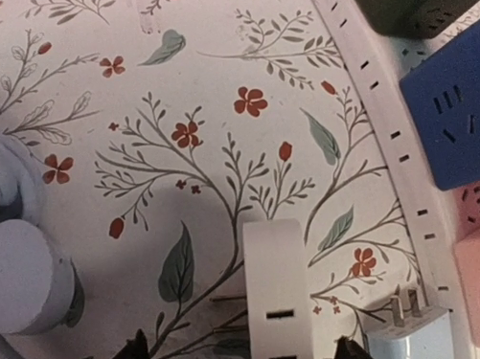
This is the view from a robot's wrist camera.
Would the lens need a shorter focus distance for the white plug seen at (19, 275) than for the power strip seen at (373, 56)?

yes

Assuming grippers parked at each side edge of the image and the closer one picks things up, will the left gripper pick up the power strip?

no

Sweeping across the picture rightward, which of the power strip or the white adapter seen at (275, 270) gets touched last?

the power strip

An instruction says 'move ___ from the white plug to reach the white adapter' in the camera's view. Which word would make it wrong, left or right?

left

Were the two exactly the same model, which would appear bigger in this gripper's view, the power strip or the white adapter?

the white adapter

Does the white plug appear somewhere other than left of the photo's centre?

no

